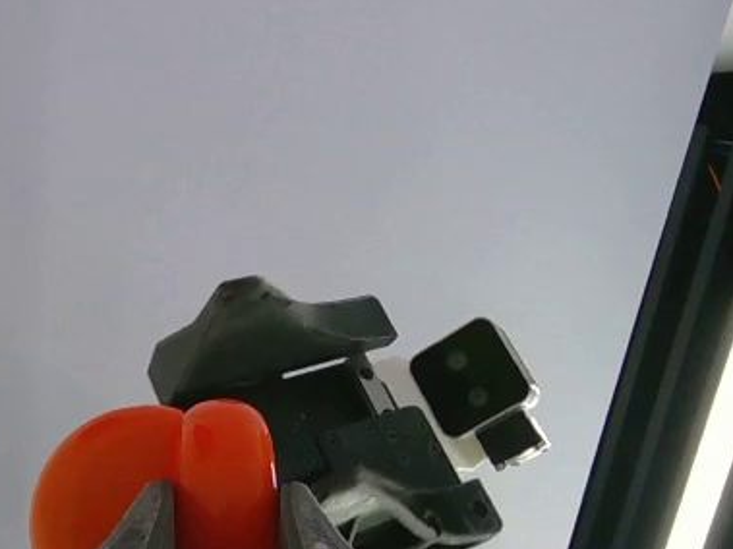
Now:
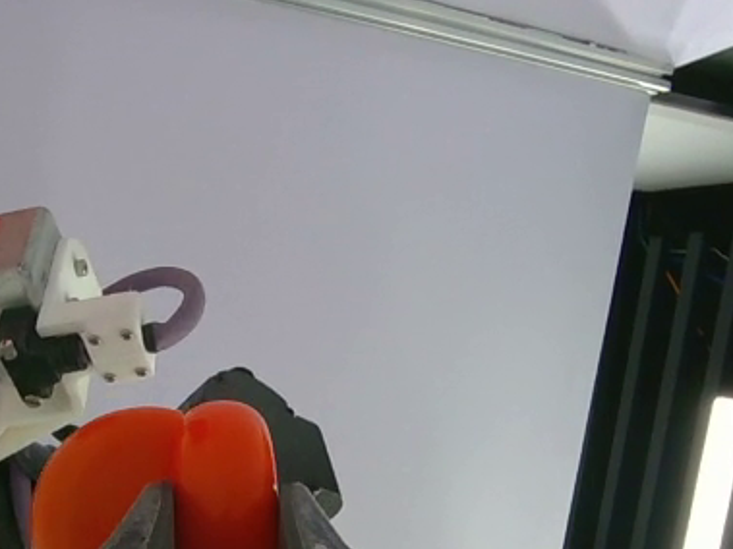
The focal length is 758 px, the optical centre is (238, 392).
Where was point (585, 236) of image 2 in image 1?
[652, 125]
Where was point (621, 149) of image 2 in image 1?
[705, 22]
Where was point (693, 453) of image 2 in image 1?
[716, 359]
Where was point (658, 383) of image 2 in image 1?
[686, 285]
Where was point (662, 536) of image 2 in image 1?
[674, 442]
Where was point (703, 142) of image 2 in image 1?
out of view
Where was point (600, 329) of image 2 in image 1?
[657, 231]
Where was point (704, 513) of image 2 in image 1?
[722, 421]
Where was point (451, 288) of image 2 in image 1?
[499, 182]
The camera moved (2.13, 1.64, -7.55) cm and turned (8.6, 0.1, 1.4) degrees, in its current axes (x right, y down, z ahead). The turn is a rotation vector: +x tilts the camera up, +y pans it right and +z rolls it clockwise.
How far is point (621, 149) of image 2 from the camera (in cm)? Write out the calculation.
Same point in image 1: (705, 22)
Lens distortion: too large to triangulate
Depth by eye ≈ 100.7 cm
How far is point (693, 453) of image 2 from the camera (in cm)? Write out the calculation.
Same point in image 1: (716, 359)
Lens distortion: small
Corrected for the turn = (716, 359) rotated by (-8.6, -0.1, -1.4) degrees = (716, 461)
Parallax in x = 716 - 693 = 23 px
Pixels from centre = 716 - 238 = 478 px
Depth = (focal length · move right - pixels from centre · move ahead) / parallax = (758 · 2.13 - 478 · (-7.55)) / 23 = (1614.54 - (-3608.9)) / 23 = 5223.44 / 23 = 227.1 cm
